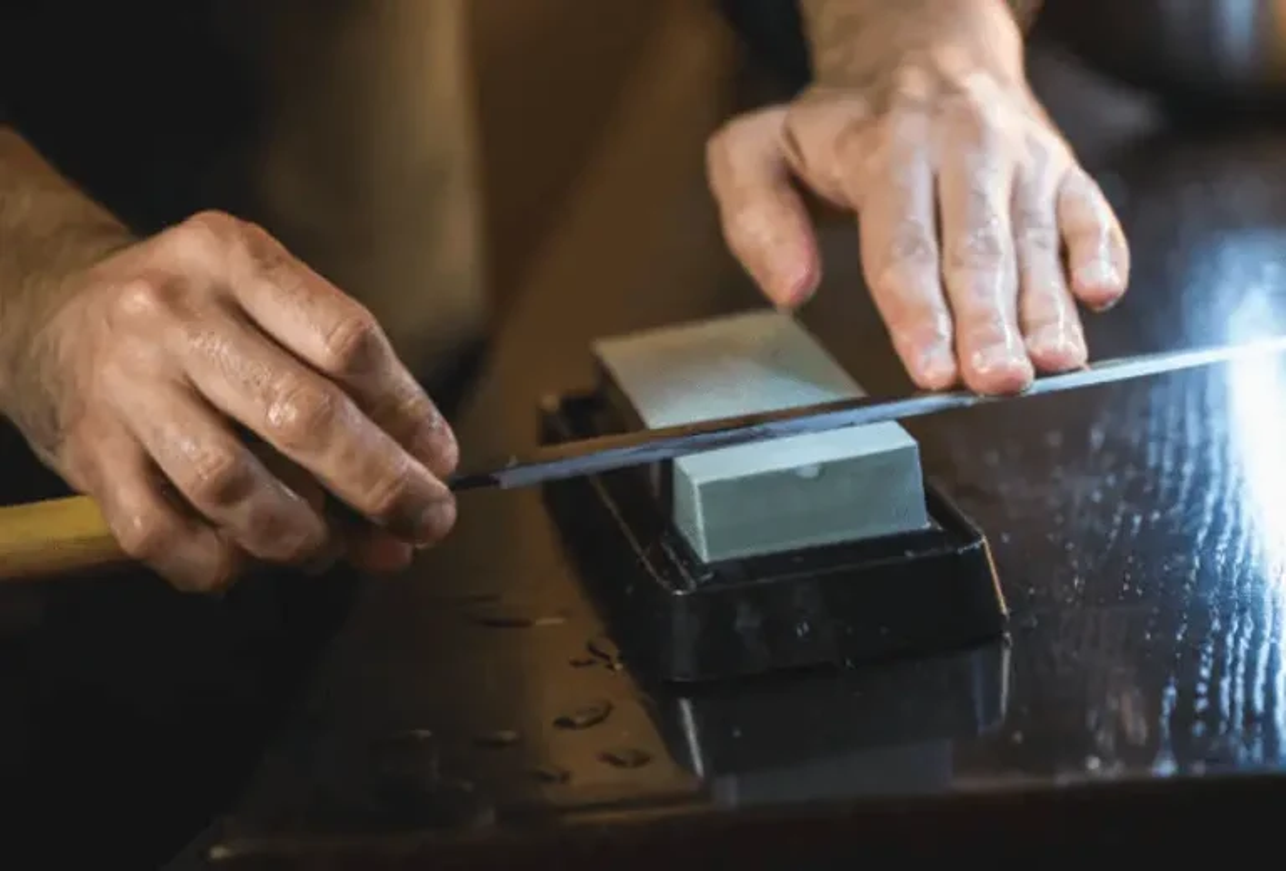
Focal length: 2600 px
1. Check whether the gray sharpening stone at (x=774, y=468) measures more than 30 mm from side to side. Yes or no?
yes
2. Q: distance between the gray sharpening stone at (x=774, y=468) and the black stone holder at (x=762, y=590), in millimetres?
35 mm
